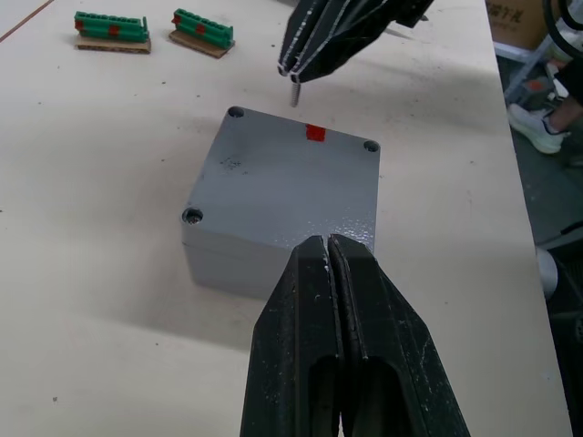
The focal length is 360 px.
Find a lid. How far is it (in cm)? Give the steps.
Location: (282, 187)
Edges: (200, 174), (377, 185)
Span in the image = √((377 - 200)² + (185 - 174)²) = 177 px
Actual span ≈ 7.5 cm
Depth = focal length × actual span / span in the image = 360 × 7.5 / 177 = 15.3 cm
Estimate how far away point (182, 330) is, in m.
0.16
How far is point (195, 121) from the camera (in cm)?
22.9
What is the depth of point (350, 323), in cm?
6.4
